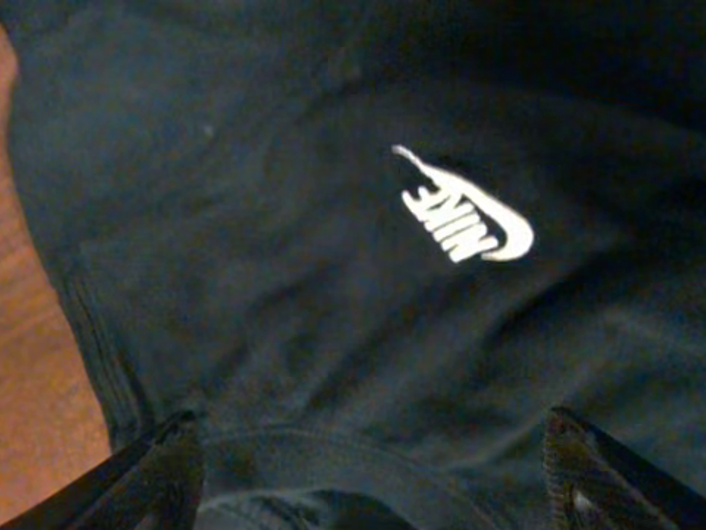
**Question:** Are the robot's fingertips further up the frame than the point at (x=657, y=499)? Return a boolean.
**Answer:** True

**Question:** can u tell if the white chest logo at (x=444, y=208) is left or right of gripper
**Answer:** right

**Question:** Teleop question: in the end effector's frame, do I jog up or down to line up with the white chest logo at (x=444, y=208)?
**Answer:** Up

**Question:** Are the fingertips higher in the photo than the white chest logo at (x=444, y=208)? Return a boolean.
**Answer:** False

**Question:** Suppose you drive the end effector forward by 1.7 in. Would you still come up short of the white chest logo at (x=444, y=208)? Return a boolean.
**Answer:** True

